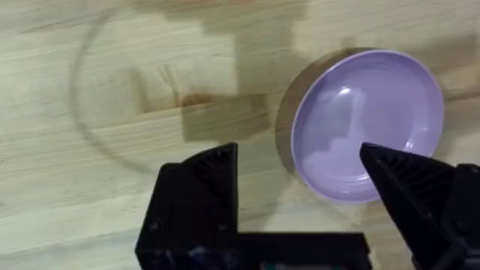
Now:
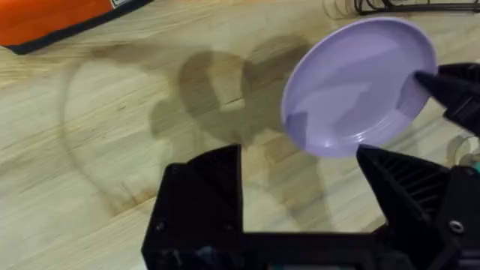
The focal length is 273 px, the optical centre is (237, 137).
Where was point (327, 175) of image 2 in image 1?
[456, 151]
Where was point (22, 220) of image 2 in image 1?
[18, 76]
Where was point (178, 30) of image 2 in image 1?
out of view
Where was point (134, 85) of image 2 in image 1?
out of view
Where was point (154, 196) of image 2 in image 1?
[204, 102]
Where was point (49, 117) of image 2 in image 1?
out of view
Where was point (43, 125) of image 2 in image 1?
out of view
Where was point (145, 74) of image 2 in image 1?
out of view
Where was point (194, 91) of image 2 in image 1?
out of view
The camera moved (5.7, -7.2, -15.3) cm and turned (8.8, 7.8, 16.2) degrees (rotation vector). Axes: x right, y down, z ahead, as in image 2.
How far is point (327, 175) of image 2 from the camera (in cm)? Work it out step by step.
In image 1: (456, 151)
Lens distortion: small
Corrected for the turn = (456, 151) rotated by (-8.8, -7.8, -16.2) degrees = (403, 138)
Parallax in x = 403 - 327 = 76 px
Pixels from centre = 403 - 237 = 166 px
Depth = (focal length * move right - pixels from centre * move ahead) / parallax = (273 * 5.7 - 166 * (-15.3)) / 76 = (1556.1 - (-2539.8)) / 76 = 4095.9 / 76 = 53.9 cm
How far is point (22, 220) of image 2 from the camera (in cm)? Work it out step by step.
In image 1: (18, 76)
Lens distortion: small
Corrected for the turn = (18, 76) rotated by (-8.8, -7.8, -16.2) degrees = (-53, 190)
Parallax in x = -53 - 22 = -75 px
Pixels from centre = -53 - 237 = -290 px
Depth = (focal length * move right - pixels from centre * move ahead) / parallax = (273 * 5.7 - (-290) * (-15.3)) / (-75) = (1556.1 - 4437) / (-75) = -2880.9 / (-75) = 38.4 cm
